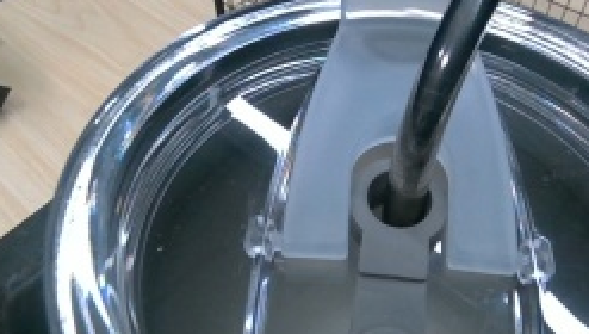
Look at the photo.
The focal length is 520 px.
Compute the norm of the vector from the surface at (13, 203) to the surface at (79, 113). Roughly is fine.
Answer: Around 0.09 meters
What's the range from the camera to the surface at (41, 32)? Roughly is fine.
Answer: Around 0.47 meters
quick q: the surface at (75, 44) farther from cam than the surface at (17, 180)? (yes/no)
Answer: Yes
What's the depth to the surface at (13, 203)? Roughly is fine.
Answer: Around 0.35 meters
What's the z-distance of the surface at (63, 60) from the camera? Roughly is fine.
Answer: Around 0.45 meters
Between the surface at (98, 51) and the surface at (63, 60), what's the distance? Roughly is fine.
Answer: Around 0.03 meters
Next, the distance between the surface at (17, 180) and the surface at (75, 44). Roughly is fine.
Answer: Around 0.15 meters
